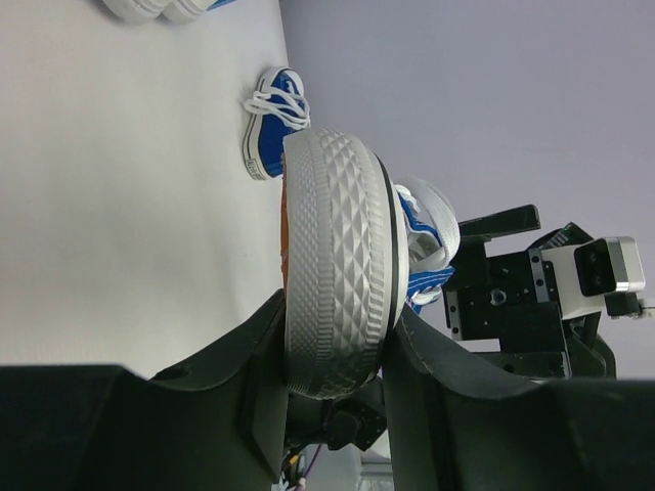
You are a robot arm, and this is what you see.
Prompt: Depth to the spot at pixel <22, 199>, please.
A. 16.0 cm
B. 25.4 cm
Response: B

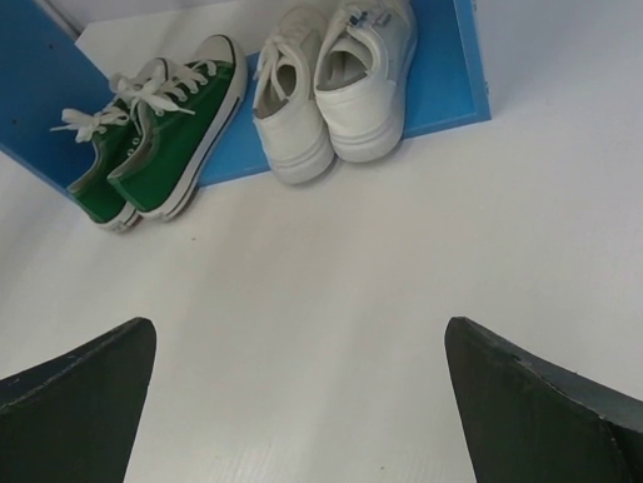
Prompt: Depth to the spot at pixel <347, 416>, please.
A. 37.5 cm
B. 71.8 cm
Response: A

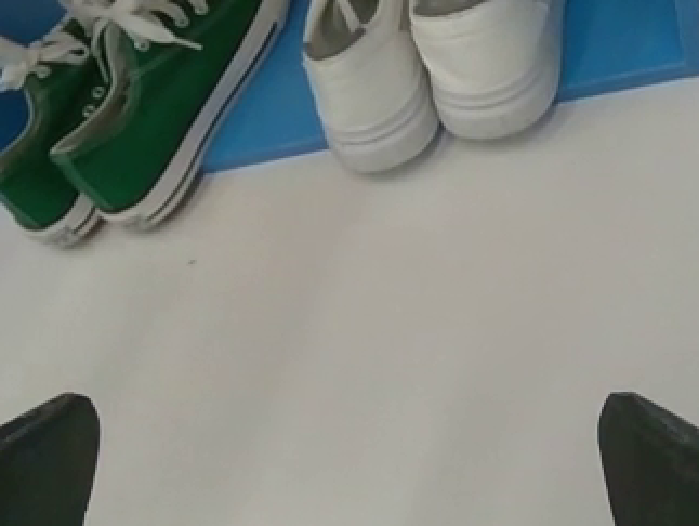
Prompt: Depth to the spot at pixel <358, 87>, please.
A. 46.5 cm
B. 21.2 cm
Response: A

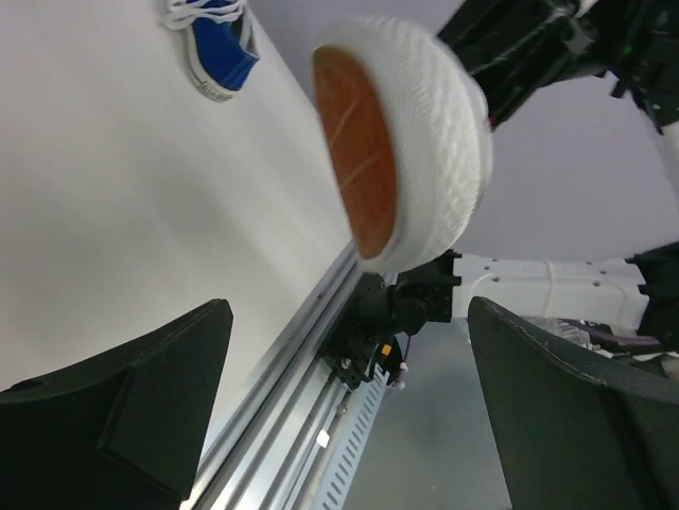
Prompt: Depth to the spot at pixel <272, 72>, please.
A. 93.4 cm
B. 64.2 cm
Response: B

